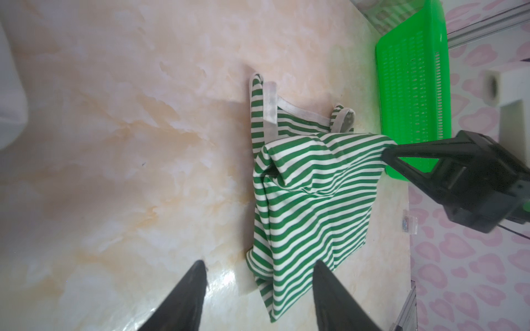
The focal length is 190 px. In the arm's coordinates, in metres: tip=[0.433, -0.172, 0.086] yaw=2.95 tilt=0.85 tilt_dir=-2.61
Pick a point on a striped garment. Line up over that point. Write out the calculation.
Striped garment: pixel (317, 173)
Where the gripper would land: (197, 236)
Error right in the image ≈ 0.097 m
Error up in the image ≈ 0.048 m
Image right, in the arm's axes = (cos(yaw), sin(yaw)) = (cos(2.95), sin(2.95)) = (-0.982, 0.190)
Image up, in the arm's axes = (-sin(yaw), cos(yaw)) = (-0.190, -0.982)
Move = error right × image right + error up × image up = 0.097 × (-0.982, 0.190) + 0.048 × (-0.190, -0.982) = (-0.104, -0.029) m
Goal = tip + move = (0.433, -0.172) + (-0.104, -0.029) = (0.329, -0.201) m
Distance to move = √((-0.104)² + (-0.029)²) = 0.108 m
Lined up already (within 0.02 m)? 0.108 ≥ 0.02, so no
